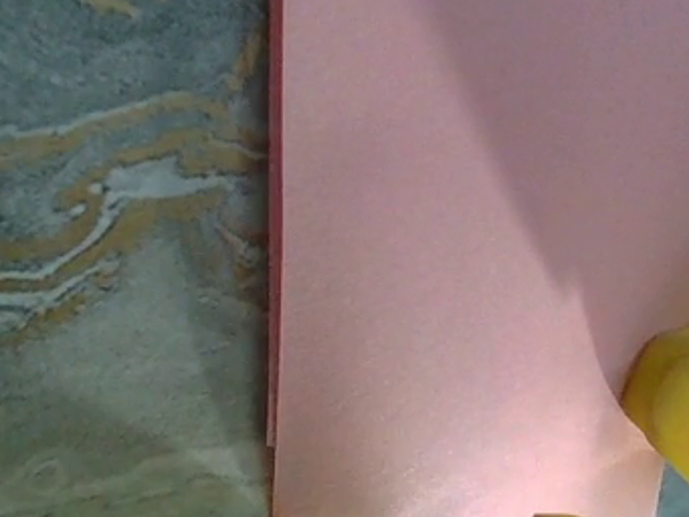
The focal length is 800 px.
The distance from the camera to the surface at [510, 348] is 109 millimetres.
The distance between the lens and the surface at [504, 481] is 121 millimetres.
The surface at [293, 309] lies at a distance from the surface at [174, 366] of about 13 millimetres.
From where the picture was taken, the surface at [293, 309] is about 81 millimetres away.
